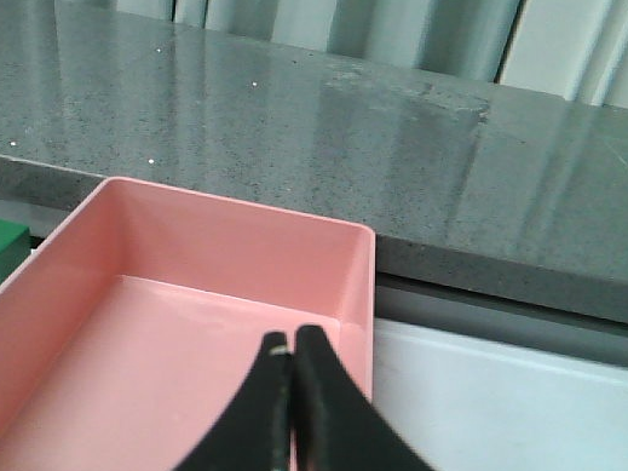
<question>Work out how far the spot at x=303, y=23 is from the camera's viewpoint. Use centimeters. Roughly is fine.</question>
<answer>about 110 cm</answer>
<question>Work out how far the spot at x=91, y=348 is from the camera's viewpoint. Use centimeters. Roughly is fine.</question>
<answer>about 47 cm</answer>
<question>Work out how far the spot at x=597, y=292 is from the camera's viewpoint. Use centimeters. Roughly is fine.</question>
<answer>about 55 cm</answer>
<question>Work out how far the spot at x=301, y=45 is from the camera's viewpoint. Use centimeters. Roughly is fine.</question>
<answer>about 112 cm</answer>
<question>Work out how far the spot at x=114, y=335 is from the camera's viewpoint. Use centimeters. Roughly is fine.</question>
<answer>about 49 cm</answer>
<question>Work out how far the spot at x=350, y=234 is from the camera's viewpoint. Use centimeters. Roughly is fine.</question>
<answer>about 52 cm</answer>
